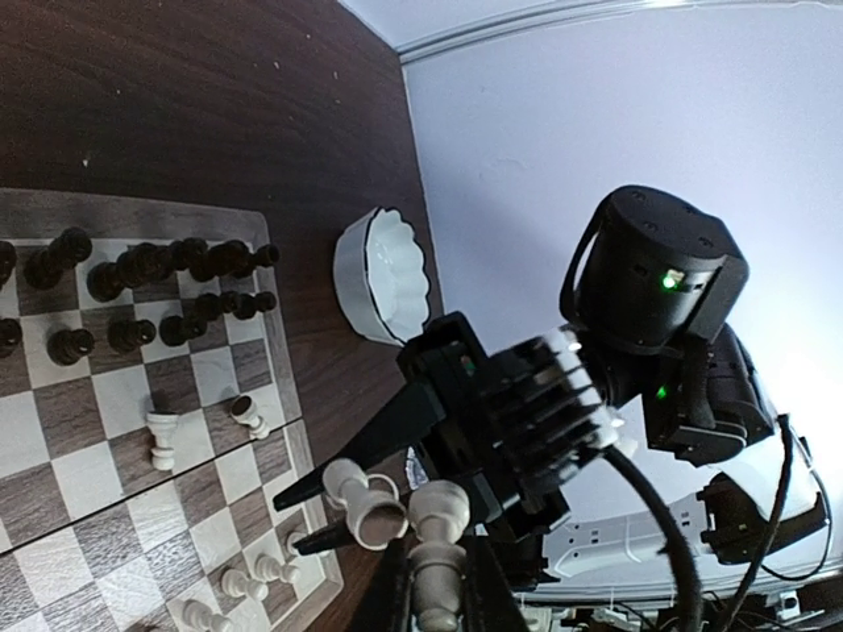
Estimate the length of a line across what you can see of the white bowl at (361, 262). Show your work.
Actual span ≈ 12.1 cm
Edges: (368, 214), (393, 344)
Span in pixels = √((393 − 368)² + (344 − 214)²) = 132 px
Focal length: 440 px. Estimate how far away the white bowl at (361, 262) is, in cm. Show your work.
Distance = focal length × actual span ÷ span in pixels = 440 × 12.1 ÷ 132 = 40.3 cm
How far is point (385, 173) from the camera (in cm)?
53.3
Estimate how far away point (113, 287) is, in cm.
16.0
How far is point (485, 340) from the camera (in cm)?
70.5
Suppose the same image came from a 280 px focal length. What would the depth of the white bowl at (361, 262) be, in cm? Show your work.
Distance = focal length × actual span ÷ span in pixels = 280 × 12.1 ÷ 132 = 25.7 cm
